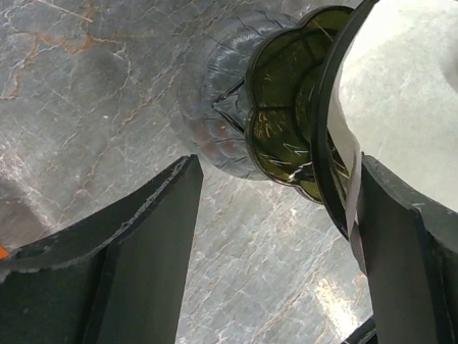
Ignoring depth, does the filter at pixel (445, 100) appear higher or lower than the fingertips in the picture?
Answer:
Higher.
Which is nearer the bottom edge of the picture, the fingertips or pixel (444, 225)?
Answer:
Pixel (444, 225).
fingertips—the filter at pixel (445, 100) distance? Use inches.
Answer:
About 3 inches.
